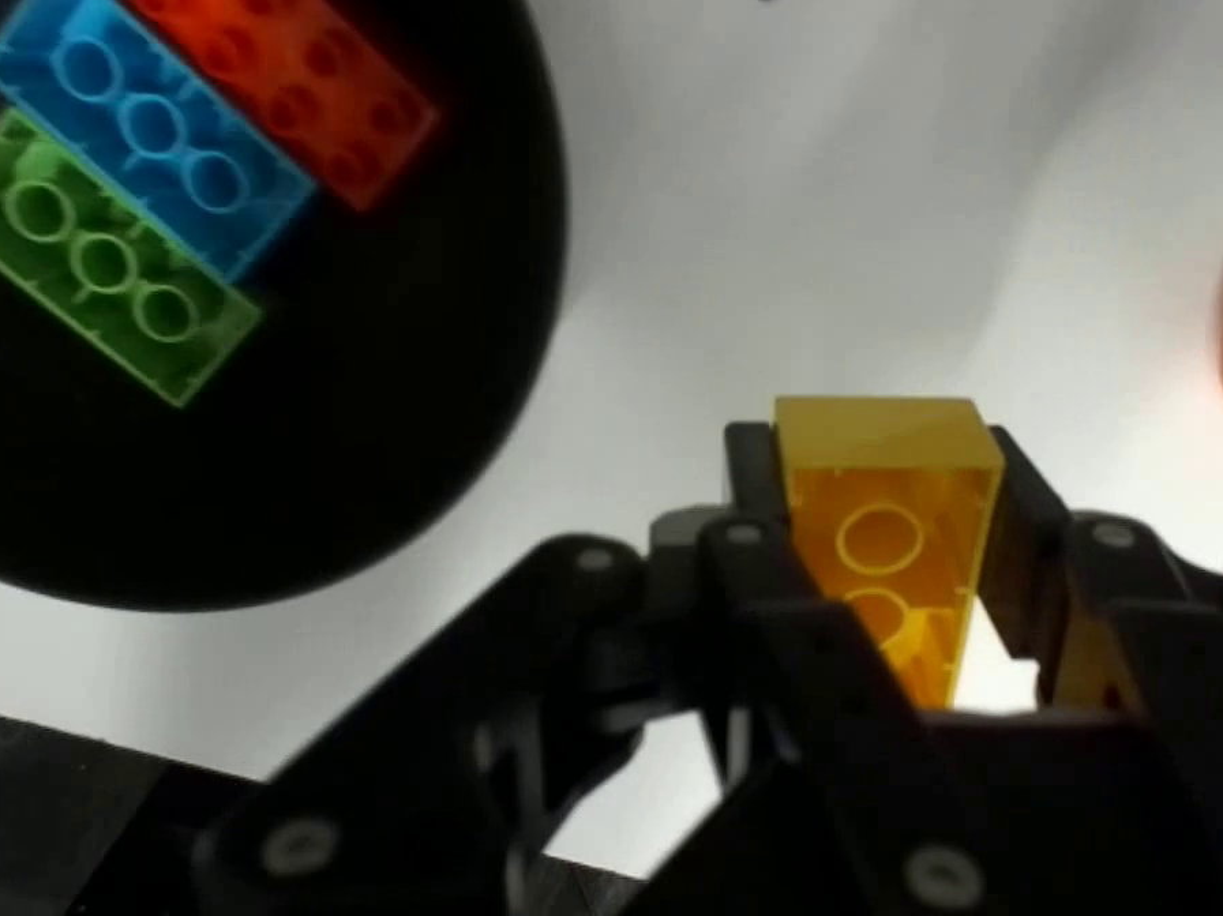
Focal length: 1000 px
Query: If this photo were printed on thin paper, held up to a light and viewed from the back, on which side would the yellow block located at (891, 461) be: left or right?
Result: left
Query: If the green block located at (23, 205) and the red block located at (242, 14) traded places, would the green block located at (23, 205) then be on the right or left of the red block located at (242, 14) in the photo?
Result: right
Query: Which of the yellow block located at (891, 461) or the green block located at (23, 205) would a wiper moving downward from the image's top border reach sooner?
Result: the green block
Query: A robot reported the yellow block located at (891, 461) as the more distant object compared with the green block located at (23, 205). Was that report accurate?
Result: no
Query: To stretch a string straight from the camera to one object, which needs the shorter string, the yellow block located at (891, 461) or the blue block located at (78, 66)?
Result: the yellow block
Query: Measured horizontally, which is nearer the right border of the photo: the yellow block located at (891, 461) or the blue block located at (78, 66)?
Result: the yellow block
